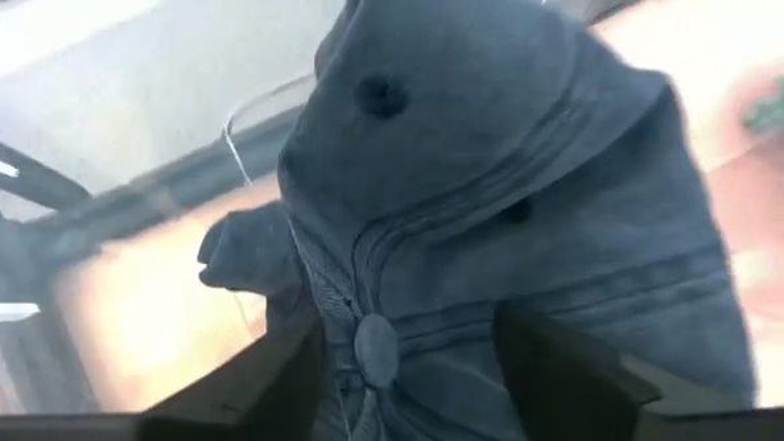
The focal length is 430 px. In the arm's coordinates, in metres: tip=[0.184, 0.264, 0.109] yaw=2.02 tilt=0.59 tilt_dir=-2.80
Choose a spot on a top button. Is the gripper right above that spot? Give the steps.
Top button: at (378, 346)
Going straight down, the gripper lands at: (404, 316)
Gap right in the picture ≈ -0.008 m
Gap up in the picture ≈ -0.007 m
Picture right, in the arm's axes = (cos(yaw), sin(yaw)) = (cos(2.02), sin(2.02)) = (-0.434, 0.901)
Picture up, in the arm's axes = (-sin(yaw), cos(yaw)) = (-0.901, -0.434)
Move = gap right · picture right + gap up · picture up = -0.008 · (-0.434, 0.901) + (-0.007) · (-0.901, -0.434) = (0.010, -0.004) m
Target = tip + move = (0.184, 0.264) + (0.010, -0.004) = (0.194, 0.260) m
Length of the move = √(0.010² + (-0.004)²) = 0.011 m
Lined up (within 0.02 m)? 0.011 < 0.02, so yes
